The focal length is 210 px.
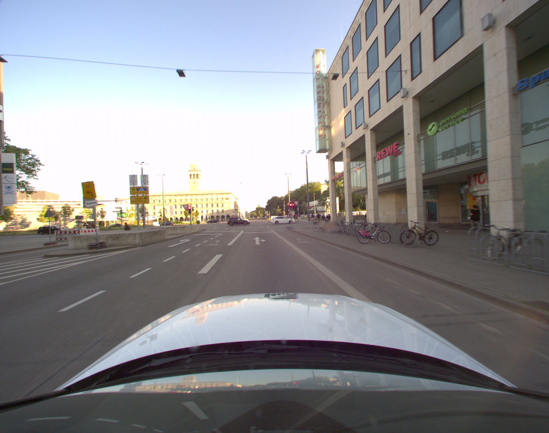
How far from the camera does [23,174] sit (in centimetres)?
2945

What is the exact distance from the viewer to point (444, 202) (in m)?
21.8

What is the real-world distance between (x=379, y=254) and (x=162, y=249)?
1007 cm

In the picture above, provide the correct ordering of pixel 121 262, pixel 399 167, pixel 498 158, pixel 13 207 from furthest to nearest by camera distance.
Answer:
pixel 13 207 → pixel 399 167 → pixel 498 158 → pixel 121 262

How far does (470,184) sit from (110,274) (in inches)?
888

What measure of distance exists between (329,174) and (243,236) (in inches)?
697

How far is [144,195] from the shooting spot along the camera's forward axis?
17.3 m

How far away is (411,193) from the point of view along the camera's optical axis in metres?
14.2

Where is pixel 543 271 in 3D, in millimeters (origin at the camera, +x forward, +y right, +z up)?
(4851, 6268, -1317)

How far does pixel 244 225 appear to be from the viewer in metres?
38.6

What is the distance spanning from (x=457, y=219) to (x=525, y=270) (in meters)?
20.4

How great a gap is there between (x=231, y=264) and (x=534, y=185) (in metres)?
15.2

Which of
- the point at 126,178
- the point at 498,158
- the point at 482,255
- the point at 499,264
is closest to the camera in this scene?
the point at 499,264

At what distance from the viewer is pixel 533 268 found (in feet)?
16.9

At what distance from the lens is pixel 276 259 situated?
24.3 feet

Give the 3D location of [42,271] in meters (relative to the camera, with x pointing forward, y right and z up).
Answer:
(6.51, -7.47, -1.75)

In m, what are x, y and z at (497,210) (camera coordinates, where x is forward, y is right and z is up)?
(9.20, 9.81, 0.22)

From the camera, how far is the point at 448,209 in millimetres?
21527

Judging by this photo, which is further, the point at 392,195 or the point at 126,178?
the point at 392,195

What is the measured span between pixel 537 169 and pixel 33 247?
33.4 meters

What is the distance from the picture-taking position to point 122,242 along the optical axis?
11.9m

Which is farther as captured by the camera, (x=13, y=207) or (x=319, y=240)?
(x=13, y=207)

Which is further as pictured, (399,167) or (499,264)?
(399,167)
